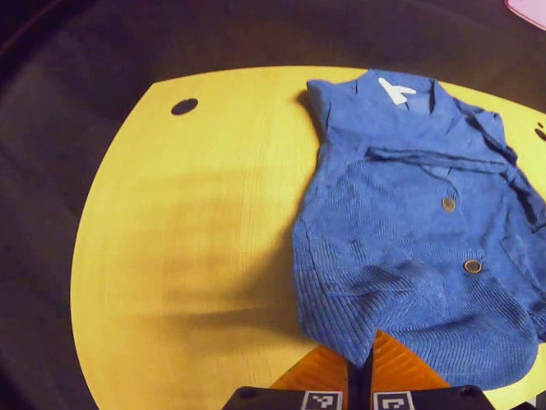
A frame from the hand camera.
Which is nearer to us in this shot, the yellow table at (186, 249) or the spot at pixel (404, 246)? The spot at pixel (404, 246)
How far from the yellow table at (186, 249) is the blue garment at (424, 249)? 29.3 centimeters
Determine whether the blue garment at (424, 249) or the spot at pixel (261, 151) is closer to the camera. The blue garment at (424, 249)
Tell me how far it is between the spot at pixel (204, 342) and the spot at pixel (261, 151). 29.6 centimeters
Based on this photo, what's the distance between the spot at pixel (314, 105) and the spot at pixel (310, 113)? 2.6 centimeters
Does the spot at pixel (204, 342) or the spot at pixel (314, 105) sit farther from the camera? The spot at pixel (314, 105)
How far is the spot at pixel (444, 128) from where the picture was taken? 35.8 centimeters
